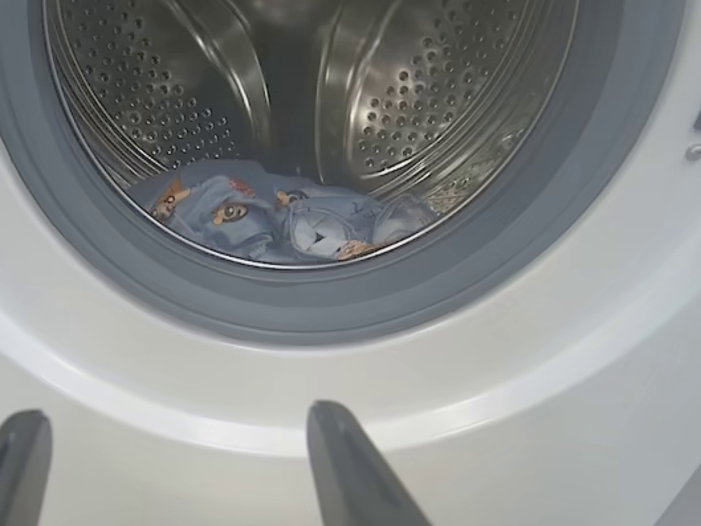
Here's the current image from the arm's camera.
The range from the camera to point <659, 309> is 392 millimeters.
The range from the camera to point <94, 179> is 350 millimeters.
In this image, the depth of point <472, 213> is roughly 399 millimeters.
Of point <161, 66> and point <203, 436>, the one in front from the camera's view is point <203, 436>.
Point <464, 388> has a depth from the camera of 418 millimeters.
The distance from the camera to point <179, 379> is 395 millimeters.
